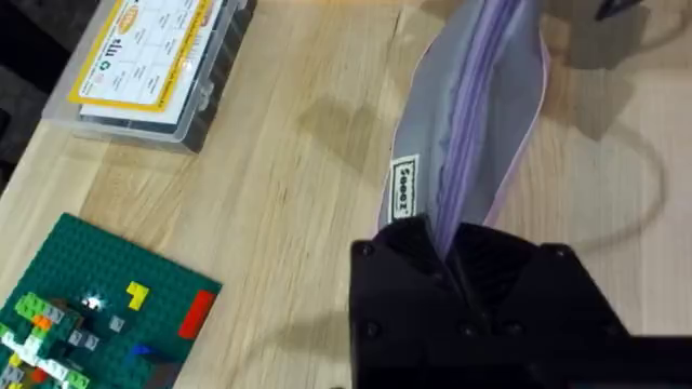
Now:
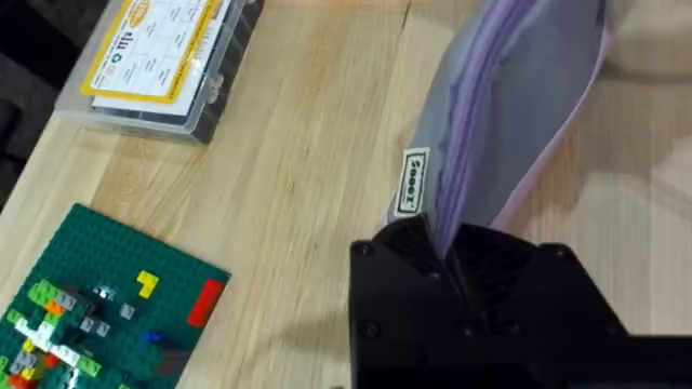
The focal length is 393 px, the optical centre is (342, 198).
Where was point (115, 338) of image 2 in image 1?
[104, 352]
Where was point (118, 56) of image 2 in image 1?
[106, 64]
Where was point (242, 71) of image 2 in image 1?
[233, 78]
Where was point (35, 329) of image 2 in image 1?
[21, 343]
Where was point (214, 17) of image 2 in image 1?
[204, 24]
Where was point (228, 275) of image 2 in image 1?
[220, 285]
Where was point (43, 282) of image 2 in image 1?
[30, 295]
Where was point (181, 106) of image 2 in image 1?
[170, 114]
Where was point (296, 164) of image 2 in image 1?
[288, 172]
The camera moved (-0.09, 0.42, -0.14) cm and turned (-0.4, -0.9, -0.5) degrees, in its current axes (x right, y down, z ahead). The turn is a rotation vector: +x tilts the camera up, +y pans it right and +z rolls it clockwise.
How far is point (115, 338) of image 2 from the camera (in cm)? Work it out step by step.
Same point in image 1: (104, 352)
Lens distortion: small
Corrected for the turn = (104, 352) rotated by (0.4, 0.9, 0.5) degrees = (112, 345)
Disparity in y = 345 − 338 = 7 px, too small to triangulate
Depth ≈ 28.3 cm
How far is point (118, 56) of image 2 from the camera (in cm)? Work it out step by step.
Same point in image 1: (106, 64)
Lens distortion: small
Corrected for the turn = (106, 64) rotated by (0.4, 0.9, 0.5) degrees = (115, 60)
Disparity in y = 60 − 56 = 4 px, too small to triangulate
Depth ≈ 33.8 cm
